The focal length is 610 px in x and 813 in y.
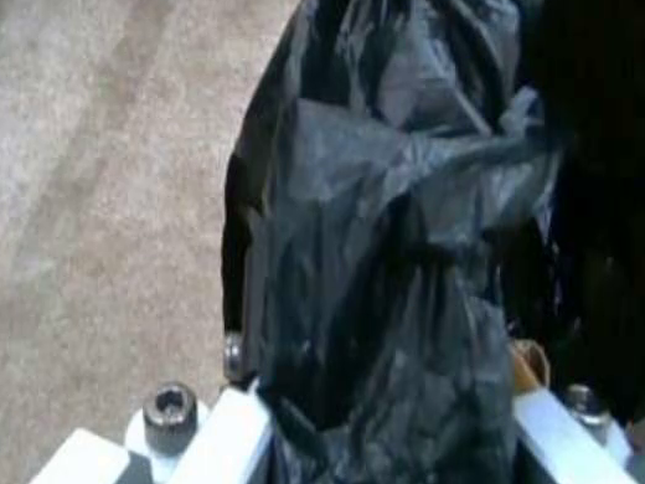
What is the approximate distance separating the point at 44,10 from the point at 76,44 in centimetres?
6.4

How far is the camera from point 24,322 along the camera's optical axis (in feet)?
1.708

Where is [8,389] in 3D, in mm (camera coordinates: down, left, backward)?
(92, 261, -488)

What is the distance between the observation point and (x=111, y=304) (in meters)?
0.551

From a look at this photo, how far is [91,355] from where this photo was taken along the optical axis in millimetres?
522

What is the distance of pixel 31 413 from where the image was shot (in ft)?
1.582

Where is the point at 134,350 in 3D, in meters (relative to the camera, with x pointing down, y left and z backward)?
(0.073, 0.168, -0.534)

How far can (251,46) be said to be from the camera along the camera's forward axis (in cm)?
79.1

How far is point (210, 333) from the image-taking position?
562 millimetres

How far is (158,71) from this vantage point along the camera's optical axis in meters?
0.727

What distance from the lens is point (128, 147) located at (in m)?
0.654

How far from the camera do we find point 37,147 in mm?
625

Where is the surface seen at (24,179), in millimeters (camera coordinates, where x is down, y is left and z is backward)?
(-48, 305, -600)
